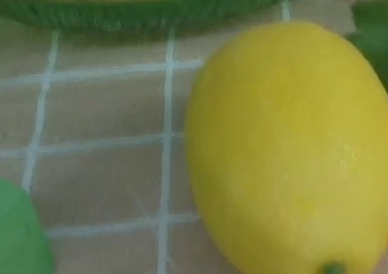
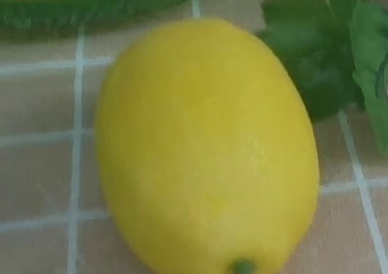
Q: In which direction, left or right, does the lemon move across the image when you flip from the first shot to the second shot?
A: Left.
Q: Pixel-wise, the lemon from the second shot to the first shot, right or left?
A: Right.
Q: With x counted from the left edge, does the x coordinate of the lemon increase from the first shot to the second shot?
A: No.
